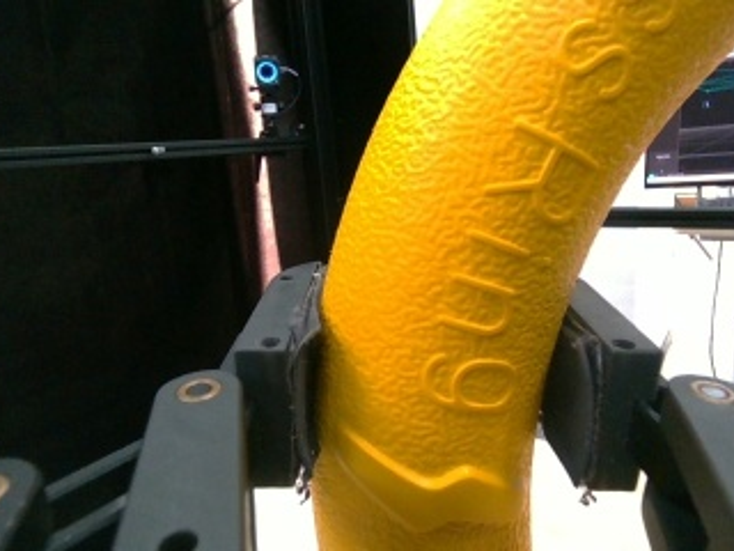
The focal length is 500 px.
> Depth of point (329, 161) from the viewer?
I'd say 152 cm.
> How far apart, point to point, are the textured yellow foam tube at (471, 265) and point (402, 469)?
Around 3 cm.
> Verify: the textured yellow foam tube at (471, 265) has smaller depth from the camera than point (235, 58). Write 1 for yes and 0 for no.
1
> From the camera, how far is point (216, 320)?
Around 143 cm.
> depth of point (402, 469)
It's about 7 cm away.
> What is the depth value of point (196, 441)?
Around 6 cm.
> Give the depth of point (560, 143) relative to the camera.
It's about 6 cm away.
